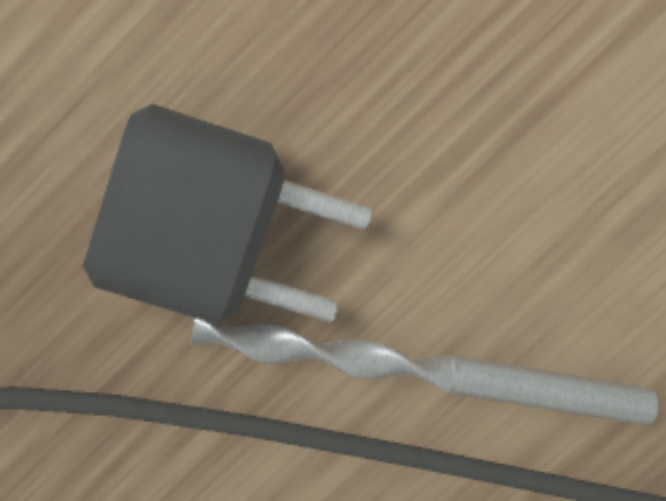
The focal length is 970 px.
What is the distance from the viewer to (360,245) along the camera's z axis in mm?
195

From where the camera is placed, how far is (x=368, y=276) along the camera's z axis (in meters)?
0.197

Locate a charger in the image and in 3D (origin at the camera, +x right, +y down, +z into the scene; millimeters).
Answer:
(199,218), at (-23, -6, 166)

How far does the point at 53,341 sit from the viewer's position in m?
0.192

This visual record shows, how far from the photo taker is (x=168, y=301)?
17.0 centimetres

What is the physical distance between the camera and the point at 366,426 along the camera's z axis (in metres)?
0.206

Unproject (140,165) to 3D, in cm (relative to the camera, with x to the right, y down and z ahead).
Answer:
(-3.3, -1.4, 16.2)

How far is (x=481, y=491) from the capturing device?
0.700 ft

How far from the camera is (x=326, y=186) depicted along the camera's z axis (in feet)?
0.628

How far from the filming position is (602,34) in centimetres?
19.1
